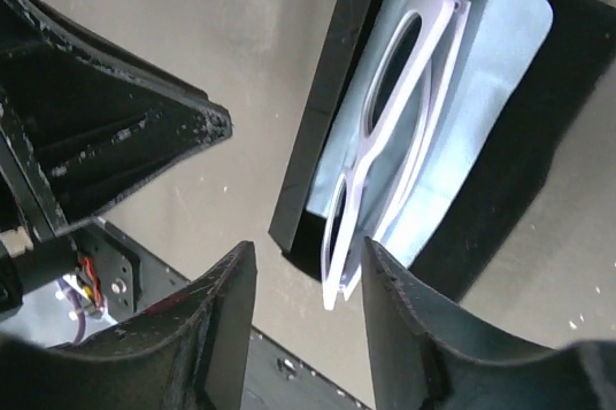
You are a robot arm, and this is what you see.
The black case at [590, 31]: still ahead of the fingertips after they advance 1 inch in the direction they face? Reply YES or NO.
YES
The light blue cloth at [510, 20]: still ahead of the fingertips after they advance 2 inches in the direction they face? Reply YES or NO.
YES
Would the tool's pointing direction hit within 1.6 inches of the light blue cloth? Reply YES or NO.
NO
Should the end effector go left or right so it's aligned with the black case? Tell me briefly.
Right, as far as I can tell.
